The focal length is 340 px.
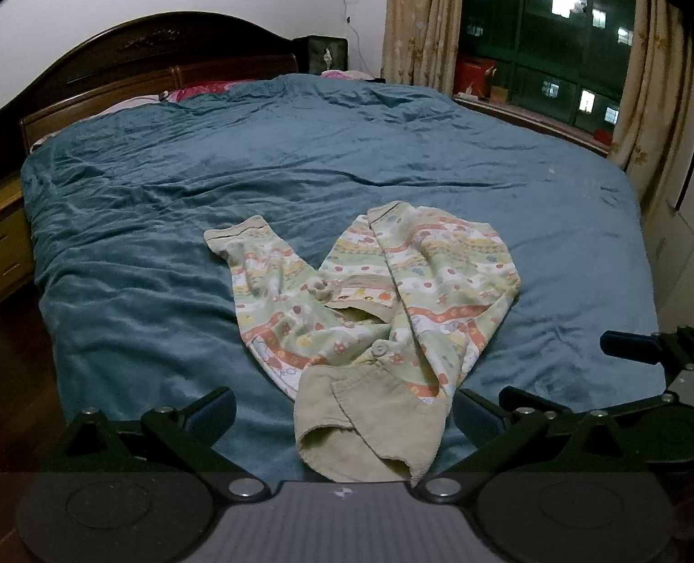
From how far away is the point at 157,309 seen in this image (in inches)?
13.04

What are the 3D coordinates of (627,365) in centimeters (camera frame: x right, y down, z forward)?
(32.2, 8.7, 27.8)

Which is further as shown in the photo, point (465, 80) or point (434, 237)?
point (465, 80)

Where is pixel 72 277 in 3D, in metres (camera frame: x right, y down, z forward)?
(-0.416, -0.017, 0.389)

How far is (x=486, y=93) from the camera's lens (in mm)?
2238

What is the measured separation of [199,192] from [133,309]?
13.65 inches

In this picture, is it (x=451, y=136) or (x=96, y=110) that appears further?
(x=96, y=110)

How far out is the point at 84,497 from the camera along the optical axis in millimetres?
40

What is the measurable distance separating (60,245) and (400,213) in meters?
0.637

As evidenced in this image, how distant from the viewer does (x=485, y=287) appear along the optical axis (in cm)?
34.1

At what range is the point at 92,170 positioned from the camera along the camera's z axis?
2.580 feet

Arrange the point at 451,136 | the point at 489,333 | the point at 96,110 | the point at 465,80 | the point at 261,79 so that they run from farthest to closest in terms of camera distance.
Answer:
the point at 465,80, the point at 261,79, the point at 96,110, the point at 451,136, the point at 489,333

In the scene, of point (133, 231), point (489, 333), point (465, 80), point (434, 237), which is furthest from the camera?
point (465, 80)

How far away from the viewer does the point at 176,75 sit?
4.699 ft

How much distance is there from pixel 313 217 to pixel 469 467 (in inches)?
18.67

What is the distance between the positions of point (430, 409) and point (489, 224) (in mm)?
358

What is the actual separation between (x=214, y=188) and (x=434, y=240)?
1.469ft

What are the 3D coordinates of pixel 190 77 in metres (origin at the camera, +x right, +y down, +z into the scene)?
(-0.865, -1.169, 1.495)

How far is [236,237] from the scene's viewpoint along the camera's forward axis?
46.3 centimetres

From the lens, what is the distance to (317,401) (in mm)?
232

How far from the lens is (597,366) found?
10.93 inches

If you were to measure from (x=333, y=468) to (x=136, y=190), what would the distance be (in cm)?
70.0

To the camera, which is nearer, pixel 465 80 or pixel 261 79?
pixel 261 79
